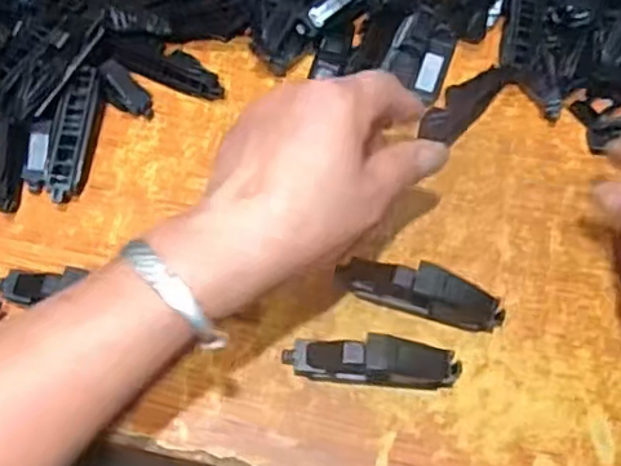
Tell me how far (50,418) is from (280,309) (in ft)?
0.467

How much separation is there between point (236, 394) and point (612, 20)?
28.4 cm

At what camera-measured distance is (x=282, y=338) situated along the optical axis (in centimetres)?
38.4

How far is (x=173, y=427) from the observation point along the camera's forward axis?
36.1 cm

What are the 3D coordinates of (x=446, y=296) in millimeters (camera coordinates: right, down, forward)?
(65, 31, 382)

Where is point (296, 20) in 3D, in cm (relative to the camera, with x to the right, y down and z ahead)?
(-0.8, -12.2, 43.8)

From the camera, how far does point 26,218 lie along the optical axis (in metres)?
0.404

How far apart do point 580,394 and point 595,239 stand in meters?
0.084

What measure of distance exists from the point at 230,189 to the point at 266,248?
0.098 ft

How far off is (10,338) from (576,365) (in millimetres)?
263

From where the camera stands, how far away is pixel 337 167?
327 millimetres

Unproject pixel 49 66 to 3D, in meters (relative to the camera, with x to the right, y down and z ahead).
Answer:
(-0.144, -0.092, 0.411)

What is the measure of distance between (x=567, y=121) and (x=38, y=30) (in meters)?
0.303

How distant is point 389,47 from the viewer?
17.45 inches

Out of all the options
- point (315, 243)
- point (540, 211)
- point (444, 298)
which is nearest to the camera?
point (315, 243)

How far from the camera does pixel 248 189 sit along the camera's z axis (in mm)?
317

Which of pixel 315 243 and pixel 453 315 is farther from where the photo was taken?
pixel 453 315

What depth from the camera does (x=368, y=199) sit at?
13.38 inches

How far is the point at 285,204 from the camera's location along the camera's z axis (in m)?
0.316

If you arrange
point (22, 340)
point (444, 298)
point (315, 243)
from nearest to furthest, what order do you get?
point (22, 340)
point (315, 243)
point (444, 298)

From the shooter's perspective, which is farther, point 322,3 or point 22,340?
point 322,3

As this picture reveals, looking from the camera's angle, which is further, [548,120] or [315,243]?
[548,120]

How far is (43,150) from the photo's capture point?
40.8cm
